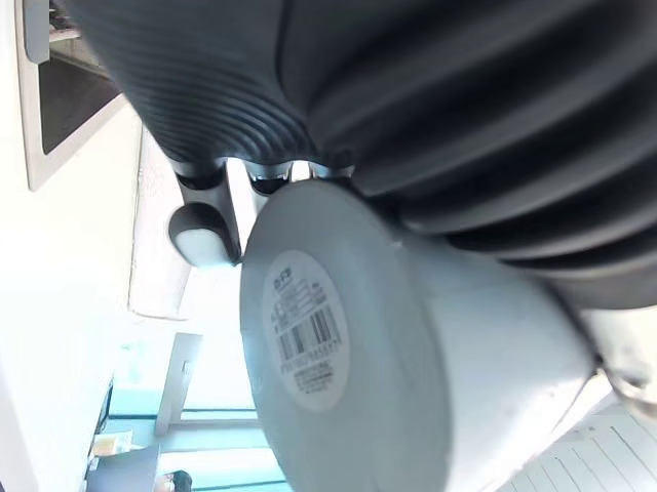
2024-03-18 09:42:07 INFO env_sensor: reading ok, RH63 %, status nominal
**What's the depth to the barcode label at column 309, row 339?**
The distance between the camera and the barcode label at column 309, row 339 comes out to 91 mm.

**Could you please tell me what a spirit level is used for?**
A spirit level is used to check whether a surface is perfectly horizontal or vertical.

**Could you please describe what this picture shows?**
A close-up, tilted view shows dark ribbed gripper parts against a pale grey round object with an oval sticker, with a bright room behind it.

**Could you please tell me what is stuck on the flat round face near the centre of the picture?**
It is a white oval sticker with a barcode on it.

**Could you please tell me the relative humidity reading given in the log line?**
The relative humidity reading is 63 %.

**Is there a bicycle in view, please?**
No, there isn't.

